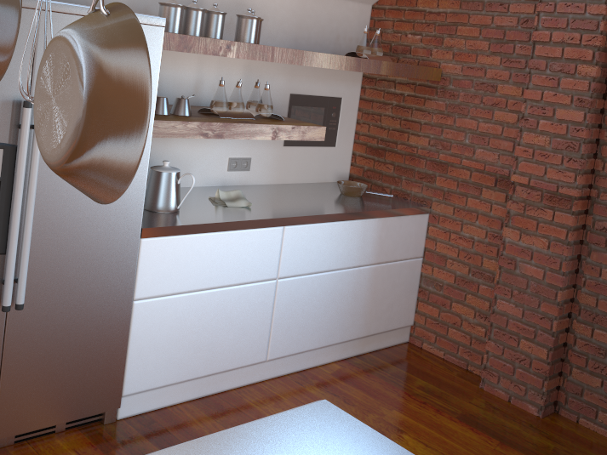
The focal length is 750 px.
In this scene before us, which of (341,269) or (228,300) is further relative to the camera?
(341,269)

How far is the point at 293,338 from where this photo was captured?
408 cm

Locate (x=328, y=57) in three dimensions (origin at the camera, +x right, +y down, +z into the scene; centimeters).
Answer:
(13, -88, 380)

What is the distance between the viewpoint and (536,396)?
4.03 m

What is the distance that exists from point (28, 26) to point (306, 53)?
1.43 meters

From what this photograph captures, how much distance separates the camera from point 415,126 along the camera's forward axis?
4.64 metres

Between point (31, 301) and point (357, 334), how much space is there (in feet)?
6.49

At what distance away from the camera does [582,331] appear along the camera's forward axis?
155 inches

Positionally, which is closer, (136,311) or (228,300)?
(136,311)

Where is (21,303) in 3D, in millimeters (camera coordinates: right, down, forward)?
(-1057, 275, 2941)

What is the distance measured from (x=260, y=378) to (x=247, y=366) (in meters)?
0.15

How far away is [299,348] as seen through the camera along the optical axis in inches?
163

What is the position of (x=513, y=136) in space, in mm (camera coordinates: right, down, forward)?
(1177, -504, 4130)

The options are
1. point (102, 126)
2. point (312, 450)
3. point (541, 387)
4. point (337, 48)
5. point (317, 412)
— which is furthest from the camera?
point (337, 48)

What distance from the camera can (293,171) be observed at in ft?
15.6

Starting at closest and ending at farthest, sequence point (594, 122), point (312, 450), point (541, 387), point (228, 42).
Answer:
point (312, 450)
point (228, 42)
point (594, 122)
point (541, 387)

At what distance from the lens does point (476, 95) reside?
4.29 meters

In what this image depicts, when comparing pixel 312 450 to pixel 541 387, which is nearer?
pixel 312 450

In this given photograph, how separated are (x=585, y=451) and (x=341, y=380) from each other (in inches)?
48.8

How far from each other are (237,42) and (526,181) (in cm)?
170

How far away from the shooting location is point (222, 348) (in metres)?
3.77

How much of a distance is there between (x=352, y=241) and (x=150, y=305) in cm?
125

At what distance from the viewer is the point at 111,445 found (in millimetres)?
3299
